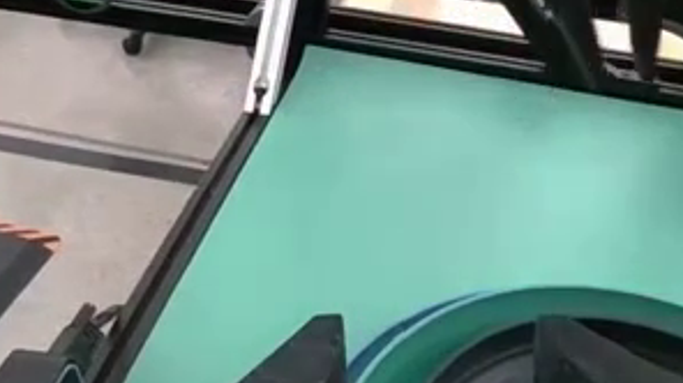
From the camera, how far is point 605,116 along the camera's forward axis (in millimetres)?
583

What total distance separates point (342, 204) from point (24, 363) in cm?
22.8

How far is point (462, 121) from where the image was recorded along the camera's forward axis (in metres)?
0.560

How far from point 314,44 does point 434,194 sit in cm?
21.6

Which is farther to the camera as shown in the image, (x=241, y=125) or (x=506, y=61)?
(x=506, y=61)

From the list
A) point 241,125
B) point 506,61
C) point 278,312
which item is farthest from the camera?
point 506,61

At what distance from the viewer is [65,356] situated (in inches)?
11.99

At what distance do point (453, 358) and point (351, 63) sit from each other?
0.339 meters

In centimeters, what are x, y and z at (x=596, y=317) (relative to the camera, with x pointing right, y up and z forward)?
(12.0, -5.9, 34.8)

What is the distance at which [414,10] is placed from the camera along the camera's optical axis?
2.305ft

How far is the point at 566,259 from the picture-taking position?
1.433ft

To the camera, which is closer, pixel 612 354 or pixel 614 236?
pixel 612 354

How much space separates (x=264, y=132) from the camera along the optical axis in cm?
52.5

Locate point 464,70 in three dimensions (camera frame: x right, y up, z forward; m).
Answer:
(0.102, 0.099, 0.624)

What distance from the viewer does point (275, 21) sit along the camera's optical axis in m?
0.563

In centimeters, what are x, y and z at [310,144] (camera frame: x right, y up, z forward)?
(-2.0, 3.2, 51.8)

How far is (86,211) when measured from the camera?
166.8 cm

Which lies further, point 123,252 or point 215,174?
point 123,252

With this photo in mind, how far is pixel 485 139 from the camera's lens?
1.774 ft

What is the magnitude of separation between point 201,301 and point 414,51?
1.054 feet

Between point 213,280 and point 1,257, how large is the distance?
4.218ft

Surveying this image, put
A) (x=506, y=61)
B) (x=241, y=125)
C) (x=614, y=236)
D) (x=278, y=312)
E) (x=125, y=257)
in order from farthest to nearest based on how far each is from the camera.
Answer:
(x=125, y=257) → (x=506, y=61) → (x=241, y=125) → (x=614, y=236) → (x=278, y=312)

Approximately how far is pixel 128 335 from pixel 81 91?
1848 mm
